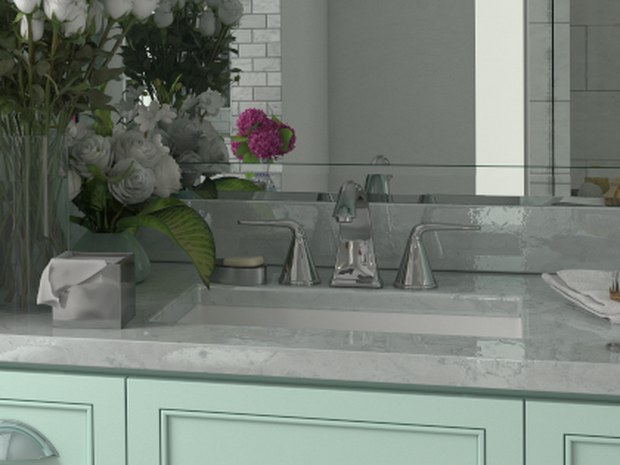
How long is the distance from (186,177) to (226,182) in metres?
0.09

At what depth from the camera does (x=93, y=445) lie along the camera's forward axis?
2.09 metres

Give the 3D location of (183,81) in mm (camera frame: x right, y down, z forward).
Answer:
(-262, -313, 2709)

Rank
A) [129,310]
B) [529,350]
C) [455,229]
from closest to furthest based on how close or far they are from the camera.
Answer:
[529,350] → [129,310] → [455,229]

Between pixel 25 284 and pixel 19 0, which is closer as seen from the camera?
pixel 19 0

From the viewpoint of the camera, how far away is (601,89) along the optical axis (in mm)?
2587

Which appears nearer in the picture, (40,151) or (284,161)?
(40,151)

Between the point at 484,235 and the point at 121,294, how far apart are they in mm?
839

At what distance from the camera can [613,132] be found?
2596mm

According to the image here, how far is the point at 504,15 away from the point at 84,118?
0.89 metres

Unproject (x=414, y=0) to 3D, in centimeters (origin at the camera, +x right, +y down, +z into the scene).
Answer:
(21, -46, 262)

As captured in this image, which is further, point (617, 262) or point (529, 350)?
point (617, 262)

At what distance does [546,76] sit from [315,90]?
1.49ft

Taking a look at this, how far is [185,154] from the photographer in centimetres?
273

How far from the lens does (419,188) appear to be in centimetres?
265

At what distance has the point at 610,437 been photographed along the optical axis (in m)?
1.96

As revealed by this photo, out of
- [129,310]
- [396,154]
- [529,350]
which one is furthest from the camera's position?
[396,154]

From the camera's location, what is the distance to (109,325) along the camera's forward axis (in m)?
2.12

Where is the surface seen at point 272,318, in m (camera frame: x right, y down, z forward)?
(-0.07, 0.16, 2.51)

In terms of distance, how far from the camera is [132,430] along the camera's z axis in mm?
2068

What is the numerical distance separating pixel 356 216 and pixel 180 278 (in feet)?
1.41

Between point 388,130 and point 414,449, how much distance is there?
836 mm

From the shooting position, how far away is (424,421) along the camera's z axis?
6.54 feet
